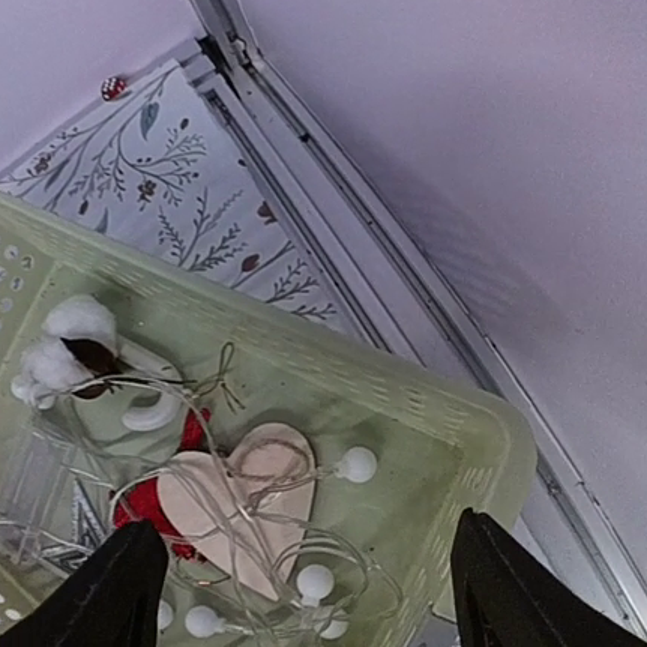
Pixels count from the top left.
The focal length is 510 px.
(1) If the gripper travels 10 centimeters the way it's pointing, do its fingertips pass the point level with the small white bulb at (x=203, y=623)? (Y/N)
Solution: Y
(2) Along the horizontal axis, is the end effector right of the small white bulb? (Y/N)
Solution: Y
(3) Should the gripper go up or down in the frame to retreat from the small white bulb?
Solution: Up
